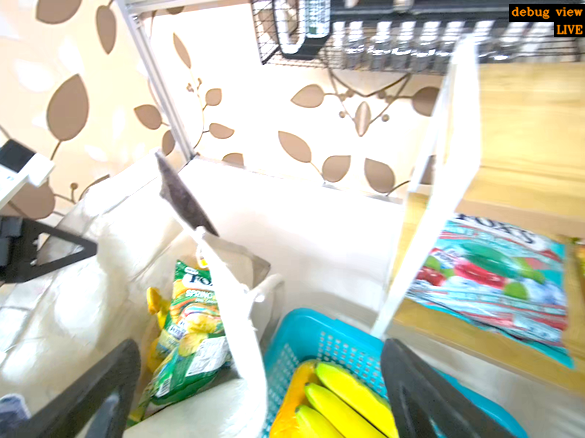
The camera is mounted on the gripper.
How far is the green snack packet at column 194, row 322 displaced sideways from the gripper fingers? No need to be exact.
0.10 m left

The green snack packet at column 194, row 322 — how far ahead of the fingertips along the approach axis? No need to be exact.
0.21 m

